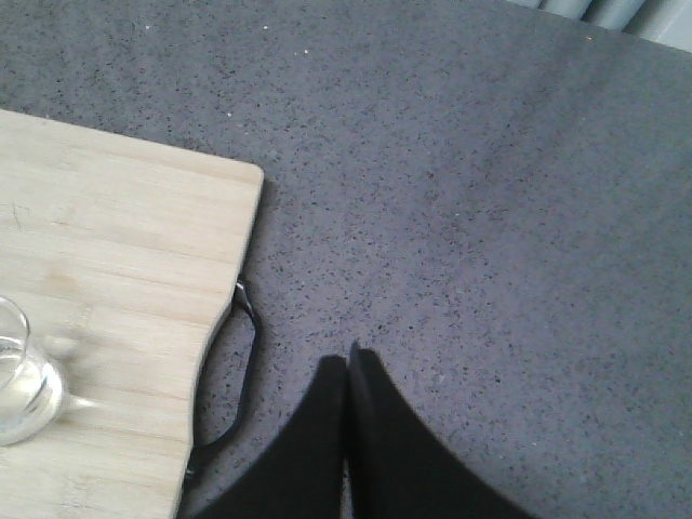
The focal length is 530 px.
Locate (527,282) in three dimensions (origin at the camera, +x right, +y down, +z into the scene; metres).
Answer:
(0.124, 0.024, 0.370)

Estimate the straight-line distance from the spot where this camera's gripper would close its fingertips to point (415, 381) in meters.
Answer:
0.205

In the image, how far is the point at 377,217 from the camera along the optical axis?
37.4cm

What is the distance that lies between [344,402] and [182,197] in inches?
10.33

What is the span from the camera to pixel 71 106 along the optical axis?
14.57 inches

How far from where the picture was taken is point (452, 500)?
2.52 inches

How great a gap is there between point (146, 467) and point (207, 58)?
1.020ft

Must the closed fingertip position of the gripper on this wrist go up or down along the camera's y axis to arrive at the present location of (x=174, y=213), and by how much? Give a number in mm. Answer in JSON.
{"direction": "up", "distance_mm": 52}

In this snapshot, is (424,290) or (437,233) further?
(437,233)

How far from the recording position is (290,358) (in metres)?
0.304

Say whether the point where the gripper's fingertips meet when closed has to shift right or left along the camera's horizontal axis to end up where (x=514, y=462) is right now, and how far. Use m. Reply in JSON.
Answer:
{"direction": "right", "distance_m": 0.092}

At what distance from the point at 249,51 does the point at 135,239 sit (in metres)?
0.212

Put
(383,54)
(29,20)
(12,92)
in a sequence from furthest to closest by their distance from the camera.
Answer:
1. (383,54)
2. (29,20)
3. (12,92)

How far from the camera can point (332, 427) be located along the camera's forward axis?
0.273ft

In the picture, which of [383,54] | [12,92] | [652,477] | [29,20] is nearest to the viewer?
[652,477]

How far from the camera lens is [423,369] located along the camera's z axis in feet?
1.044

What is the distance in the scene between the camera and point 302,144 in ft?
1.302

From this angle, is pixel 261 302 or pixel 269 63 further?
pixel 269 63

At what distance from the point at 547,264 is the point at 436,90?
18.3 cm

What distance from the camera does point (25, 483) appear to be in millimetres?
229

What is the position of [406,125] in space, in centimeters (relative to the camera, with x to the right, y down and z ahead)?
(4.6, -9.9, 43.3)

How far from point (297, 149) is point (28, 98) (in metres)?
0.186

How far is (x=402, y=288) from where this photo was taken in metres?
0.347

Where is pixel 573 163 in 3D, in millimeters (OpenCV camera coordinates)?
(189, -71, 450)

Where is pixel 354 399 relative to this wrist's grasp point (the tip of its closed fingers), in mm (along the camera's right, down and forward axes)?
(0, -5, -25)

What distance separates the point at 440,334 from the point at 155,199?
0.194m

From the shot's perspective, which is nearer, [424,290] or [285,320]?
[285,320]
